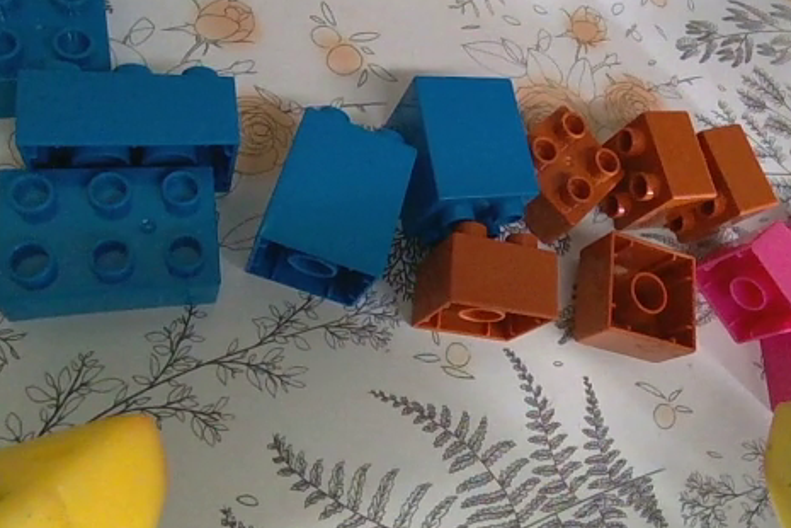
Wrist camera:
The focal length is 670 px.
Query: Which way — left or right — should the gripper slide to avoid the blue block near (327, 232)?
Result: right
Query: Someone wants to drag the blue block near (327, 232) to the orange-brown block near (489, 288). Do they drag it right or left in the picture?
Result: right
Query: Would the gripper's fingertips stop short of the blue block near (327, 232) on a forward move of 7 inches? Return a boolean.
Result: False
